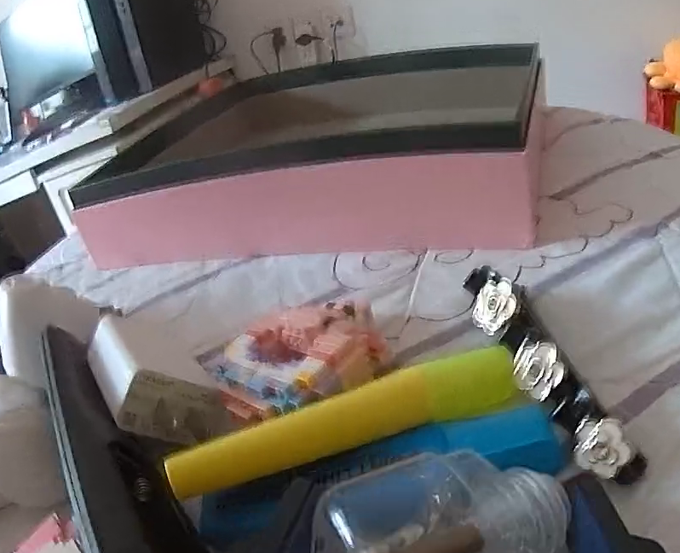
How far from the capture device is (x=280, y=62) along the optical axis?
1404mm

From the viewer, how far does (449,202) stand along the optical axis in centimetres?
22.9

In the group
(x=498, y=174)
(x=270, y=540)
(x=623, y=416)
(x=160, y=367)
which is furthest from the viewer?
(x=498, y=174)

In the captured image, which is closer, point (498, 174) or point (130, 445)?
point (130, 445)

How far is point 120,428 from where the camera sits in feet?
0.507

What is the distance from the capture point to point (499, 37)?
3.934ft

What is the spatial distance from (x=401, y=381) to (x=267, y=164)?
5.84 inches

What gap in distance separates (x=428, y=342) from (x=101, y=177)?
0.271 metres

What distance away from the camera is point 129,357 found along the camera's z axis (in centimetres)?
16.6

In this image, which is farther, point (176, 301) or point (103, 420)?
point (176, 301)

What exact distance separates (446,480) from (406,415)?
0.037 metres

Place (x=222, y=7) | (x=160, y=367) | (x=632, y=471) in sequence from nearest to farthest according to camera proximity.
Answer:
(x=632, y=471) < (x=160, y=367) < (x=222, y=7)

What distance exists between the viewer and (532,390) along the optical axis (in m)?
0.137

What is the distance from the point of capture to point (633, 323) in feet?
0.539

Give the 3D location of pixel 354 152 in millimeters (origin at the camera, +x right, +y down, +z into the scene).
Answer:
(5, -56, 233)

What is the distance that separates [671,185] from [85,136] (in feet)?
3.753

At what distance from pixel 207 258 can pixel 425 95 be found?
247 millimetres

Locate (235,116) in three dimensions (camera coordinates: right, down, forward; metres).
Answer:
(-0.104, -0.154, 0.485)

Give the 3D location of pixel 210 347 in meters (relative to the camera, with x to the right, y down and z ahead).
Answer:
(-0.056, 0.029, 0.222)

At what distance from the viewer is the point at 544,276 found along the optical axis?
202 millimetres

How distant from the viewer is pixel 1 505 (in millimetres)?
165

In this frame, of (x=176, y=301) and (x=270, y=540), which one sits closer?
(x=270, y=540)

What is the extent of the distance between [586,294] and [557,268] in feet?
0.075
